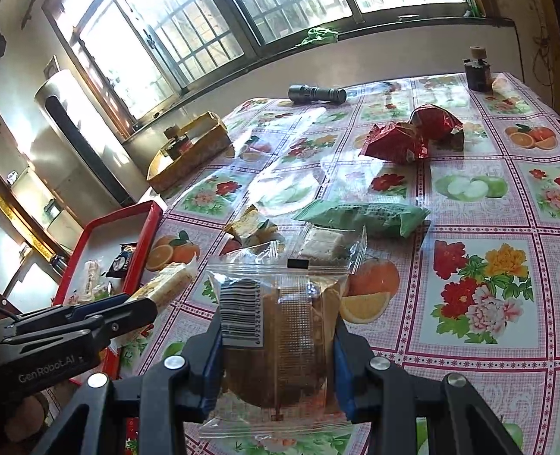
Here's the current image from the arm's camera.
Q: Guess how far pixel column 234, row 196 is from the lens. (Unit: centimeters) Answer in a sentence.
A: The camera sees pixel column 234, row 196 at a depth of 40.4 cm.
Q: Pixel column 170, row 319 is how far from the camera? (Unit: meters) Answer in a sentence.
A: Seen from the camera, pixel column 170, row 319 lies at a depth of 0.279 m.
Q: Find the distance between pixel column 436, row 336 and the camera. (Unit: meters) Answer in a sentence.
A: Pixel column 436, row 336 appears at a camera distance of 0.154 m.
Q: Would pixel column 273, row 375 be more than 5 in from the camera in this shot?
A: No
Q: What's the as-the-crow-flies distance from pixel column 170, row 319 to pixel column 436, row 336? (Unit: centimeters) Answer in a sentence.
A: Pixel column 170, row 319 and pixel column 436, row 336 are 27.3 cm apart.
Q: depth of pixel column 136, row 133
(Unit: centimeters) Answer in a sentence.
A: Pixel column 136, row 133 has a depth from the camera of 183.3 cm.
